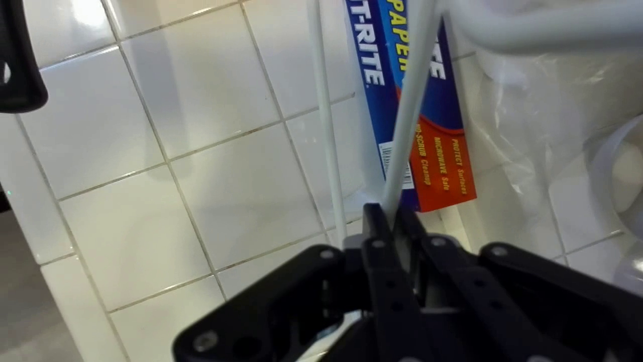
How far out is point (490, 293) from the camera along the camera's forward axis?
0.094m

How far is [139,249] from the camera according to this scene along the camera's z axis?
338 mm

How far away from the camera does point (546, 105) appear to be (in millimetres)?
354

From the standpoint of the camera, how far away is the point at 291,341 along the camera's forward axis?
104 millimetres

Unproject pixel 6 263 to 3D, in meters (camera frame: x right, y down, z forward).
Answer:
(-0.997, 0.249, 1.160)

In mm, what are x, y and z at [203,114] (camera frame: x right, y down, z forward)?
(-108, -62, 332)

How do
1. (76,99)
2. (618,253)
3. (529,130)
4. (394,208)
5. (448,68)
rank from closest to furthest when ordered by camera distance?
1. (394,208)
2. (448,68)
3. (76,99)
4. (529,130)
5. (618,253)

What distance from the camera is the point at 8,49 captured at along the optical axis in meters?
0.211

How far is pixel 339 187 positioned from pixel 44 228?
266 millimetres

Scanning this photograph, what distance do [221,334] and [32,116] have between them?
0.338m

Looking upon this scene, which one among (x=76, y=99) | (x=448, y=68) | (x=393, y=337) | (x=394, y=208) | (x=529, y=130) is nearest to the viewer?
(x=393, y=337)

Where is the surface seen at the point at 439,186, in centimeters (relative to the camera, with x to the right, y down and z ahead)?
(9.3, 0.2, 29.7)

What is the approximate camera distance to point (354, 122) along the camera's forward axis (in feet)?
1.132

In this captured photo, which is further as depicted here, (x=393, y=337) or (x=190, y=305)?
(x=190, y=305)

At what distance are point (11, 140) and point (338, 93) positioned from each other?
0.944ft

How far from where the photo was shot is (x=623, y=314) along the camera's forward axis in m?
0.092

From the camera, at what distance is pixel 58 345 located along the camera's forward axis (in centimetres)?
119.2

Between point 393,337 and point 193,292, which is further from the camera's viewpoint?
point 193,292

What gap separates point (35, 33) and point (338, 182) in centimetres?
28.8

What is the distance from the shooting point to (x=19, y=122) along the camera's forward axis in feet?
1.043

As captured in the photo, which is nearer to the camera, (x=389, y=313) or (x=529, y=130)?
(x=389, y=313)

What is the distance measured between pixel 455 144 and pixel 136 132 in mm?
275

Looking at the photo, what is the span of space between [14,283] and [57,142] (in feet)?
3.879
